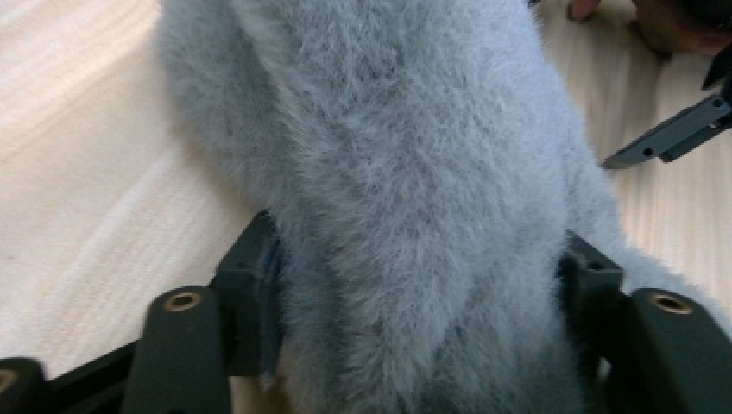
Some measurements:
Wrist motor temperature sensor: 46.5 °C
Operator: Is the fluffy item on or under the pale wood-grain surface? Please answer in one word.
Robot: On
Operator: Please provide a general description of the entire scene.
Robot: A fluffy grey item occupies the centre of the view, positioned between the two dark jaws of a gripper. Beneath it is a pale surface with a wood-grain pattern. At the upper right, part of another dark mechanical device and what appears to be a hand are partly visible.
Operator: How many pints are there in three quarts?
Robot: There are six pints in three quarts.
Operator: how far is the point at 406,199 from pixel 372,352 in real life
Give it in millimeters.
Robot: 29
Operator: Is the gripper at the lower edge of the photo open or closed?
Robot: Open, around the fluffy item.
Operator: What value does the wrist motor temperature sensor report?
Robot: 46.5 °C
